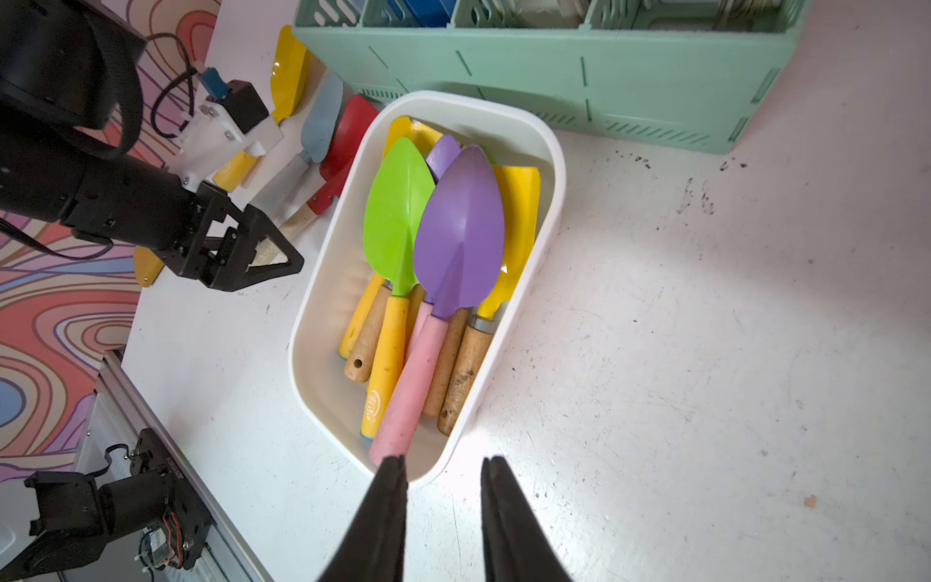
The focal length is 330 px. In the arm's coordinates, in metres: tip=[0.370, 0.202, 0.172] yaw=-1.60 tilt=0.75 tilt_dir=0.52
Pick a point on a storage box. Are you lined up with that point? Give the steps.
Storage box: at (553, 165)
Spot straight below the gripper: (546, 398)
Offset right in the picture ≈ 0.019 m
Offset up in the picture ≈ 0.134 m
Picture right, in the arm's axes = (cos(yaw), sin(yaw)) = (cos(-1.60), sin(-1.60)) = (-0.029, -1.000)
Picture up, in the arm's axes = (-sin(yaw), cos(yaw)) = (1.000, -0.029)
Move = offset right × picture right + offset up × picture up = 0.019 × (-0.029, -1.000) + 0.134 × (1.000, -0.029) = (0.133, -0.023) m
Goal = tip + move = (0.370, 0.202) + (0.133, -0.023) = (0.503, 0.179) m
Distance to move = √(0.133² + (-0.023)²) = 0.135 m
Lined up (within 0.02 m)? 0.135 ≥ 0.02, so no
